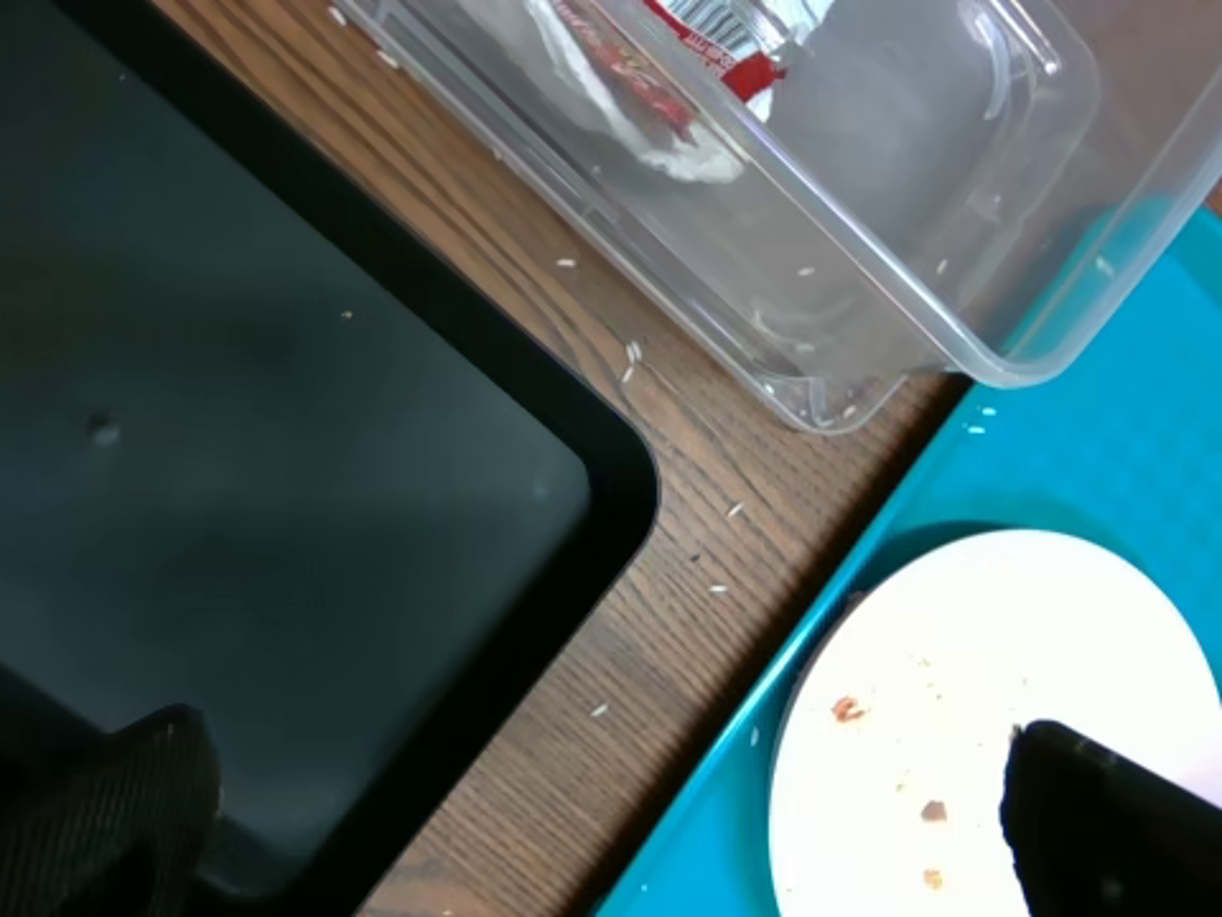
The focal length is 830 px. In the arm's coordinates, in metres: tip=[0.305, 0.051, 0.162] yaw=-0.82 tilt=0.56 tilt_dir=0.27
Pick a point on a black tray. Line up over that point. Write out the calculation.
Black tray: pixel (103, 383)
Spot straight below the gripper: (459, 584)
Gap right in the picture ≈ -0.100 m
Gap up in the picture ≈ 0.058 m
Picture right, in the arm's axes = (cos(yaw), sin(yaw)) = (cos(-0.82), sin(-0.82)) = (0.682, -0.731)
Picture up, in the arm's axes = (-sin(yaw), cos(yaw)) = (0.731, 0.682)
Move = gap right × picture right + gap up × picture up = -0.100 × (0.682, -0.731) + 0.058 × (0.731, 0.682) = (-0.026, 0.113) m
Goal = tip + move = (0.305, 0.051) + (-0.026, 0.113) = (0.279, 0.164) m
Distance to move = √((-0.026)² + 0.113²) = 0.116 m
Lined up to begin with (within 0.02 m)? 0.116 ≥ 0.02, so no
